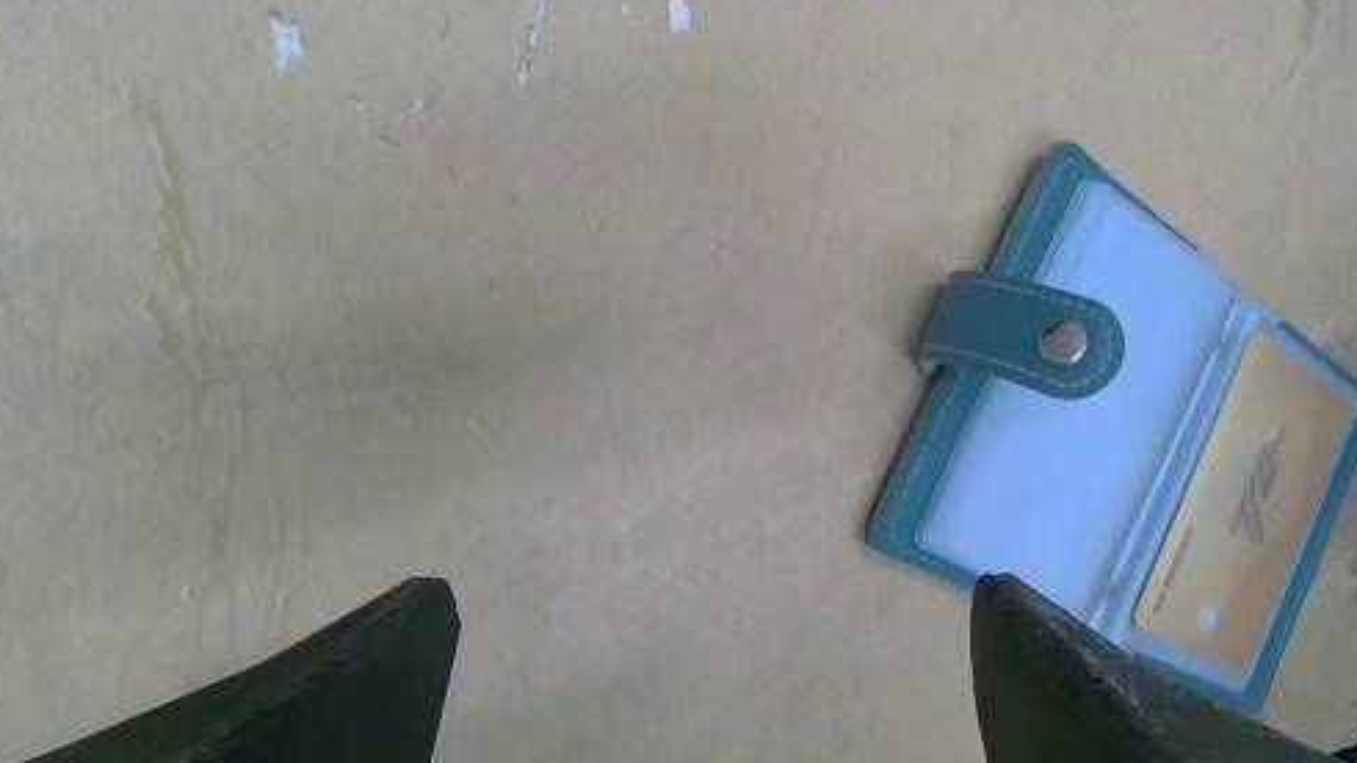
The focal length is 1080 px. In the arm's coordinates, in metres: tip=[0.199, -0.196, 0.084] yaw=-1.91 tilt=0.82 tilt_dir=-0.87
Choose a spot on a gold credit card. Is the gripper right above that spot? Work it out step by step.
Gold credit card: pixel (1272, 449)
Spot straight below the gripper: (550, 497)
Gap right in the picture ≈ 0.208 m
Gap up in the picture ≈ -0.007 m, ignoring height (the point only appears above the landing spot because of the viewpoint)
Picture right, in the arm's axes = (cos(yaw), sin(yaw)) = (cos(-1.91), sin(-1.91)) = (-0.333, -0.943)
Picture up, in the arm's axes = (-sin(yaw), cos(yaw)) = (0.943, -0.333)
Move = gap right × picture right + gap up × picture up = 0.208 × (-0.333, -0.943) + (-0.007) × (0.943, -0.333) = (-0.076, -0.194) m
Target = tip + move = (0.199, -0.196) + (-0.076, -0.194) = (0.123, -0.390) m
Length of the move = √((-0.076)² + (-0.194)²) = 0.208 m
Lined up (within 0.02 m)? 0.208 ≥ 0.02, so no
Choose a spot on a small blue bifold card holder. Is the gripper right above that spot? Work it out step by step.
Small blue bifold card holder: pixel (1131, 443)
Spot straight below the gripper: (550, 497)
Gap right in the picture ≈ 0.147 m
Gap up in the picture ≈ 0.001 m
Picture right, in the arm's axes = (cos(yaw), sin(yaw)) = (cos(-1.91), sin(-1.91)) = (-0.333, -0.943)
Picture up, in the arm's axes = (-sin(yaw), cos(yaw)) = (0.943, -0.333)
Move = gap right × picture right + gap up × picture up = 0.147 × (-0.333, -0.943) + 0.001 × (0.943, -0.333) = (-0.048, -0.139) m
Target = tip + move = (0.199, -0.196) + (-0.048, -0.139) = (0.151, -0.335) m
Length of the move = √((-0.048)² + (-0.139)²) = 0.147 m
Lined up (within 0.02 m)? 0.147 ≥ 0.02, so no
